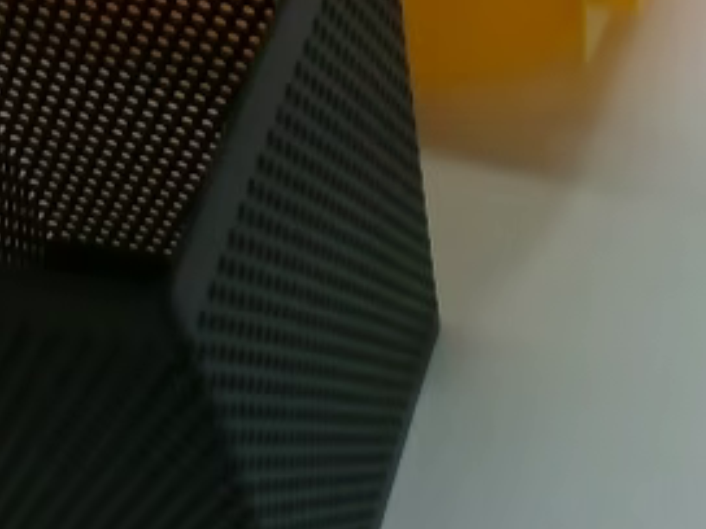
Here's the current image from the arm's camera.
From the lens, point (642, 42) is about 12 inches away.
The distance of point (642, 42) from point (504, 442) is about 4 inches.
The distance from the camera to point (336, 372) is 8 inches.
